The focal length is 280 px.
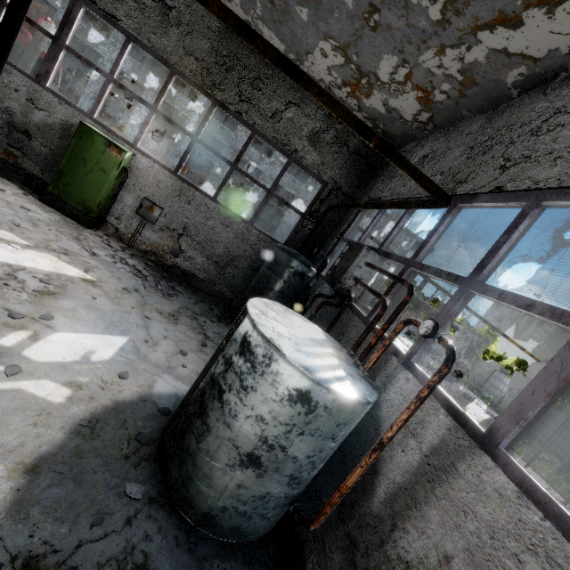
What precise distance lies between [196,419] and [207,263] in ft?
21.7

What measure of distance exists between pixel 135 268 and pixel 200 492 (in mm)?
6165

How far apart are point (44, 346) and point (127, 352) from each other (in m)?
1.13

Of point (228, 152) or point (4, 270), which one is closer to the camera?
point (4, 270)

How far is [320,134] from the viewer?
28.2 feet

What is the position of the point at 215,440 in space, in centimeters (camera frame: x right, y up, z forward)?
(-73, -164, 301)

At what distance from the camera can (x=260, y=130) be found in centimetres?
841

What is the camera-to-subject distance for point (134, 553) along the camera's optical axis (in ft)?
8.48

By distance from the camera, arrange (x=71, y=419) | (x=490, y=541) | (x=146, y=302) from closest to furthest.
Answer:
(x=490, y=541)
(x=71, y=419)
(x=146, y=302)

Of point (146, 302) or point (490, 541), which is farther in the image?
point (146, 302)

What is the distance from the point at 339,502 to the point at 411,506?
0.98 m

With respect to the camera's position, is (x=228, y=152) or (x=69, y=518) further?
(x=228, y=152)

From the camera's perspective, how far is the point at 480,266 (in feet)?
10.9

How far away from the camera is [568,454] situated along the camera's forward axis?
2605 centimetres

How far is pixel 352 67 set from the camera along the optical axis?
6320 millimetres

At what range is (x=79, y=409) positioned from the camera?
11.3 ft

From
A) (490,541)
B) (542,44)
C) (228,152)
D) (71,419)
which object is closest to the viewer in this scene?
(490,541)

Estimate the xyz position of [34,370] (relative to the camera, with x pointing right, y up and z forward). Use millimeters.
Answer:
(-3101, -1063, 3525)

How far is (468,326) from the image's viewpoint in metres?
46.7

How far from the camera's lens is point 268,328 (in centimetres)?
317

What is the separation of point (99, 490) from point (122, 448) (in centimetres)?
52

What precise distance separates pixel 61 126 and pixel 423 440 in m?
10.9

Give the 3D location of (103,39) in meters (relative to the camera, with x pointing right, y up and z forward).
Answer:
(-16.84, 22.80, 26.48)
